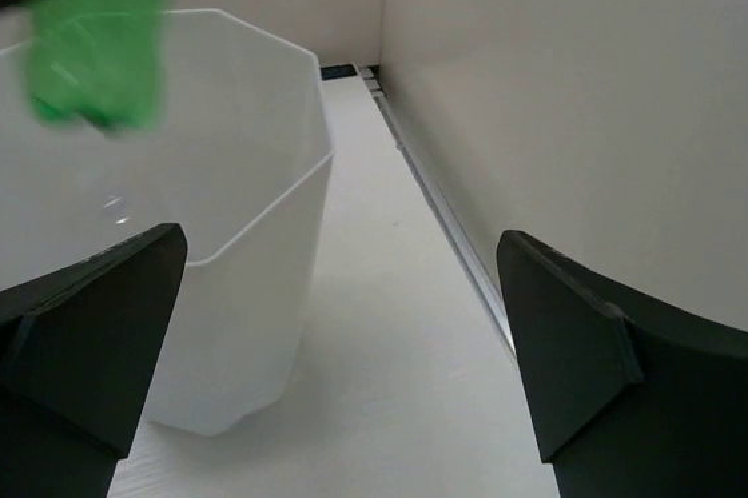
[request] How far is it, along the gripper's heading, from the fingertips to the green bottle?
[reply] 6.7 cm
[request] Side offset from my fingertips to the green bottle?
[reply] left by 8.7 cm
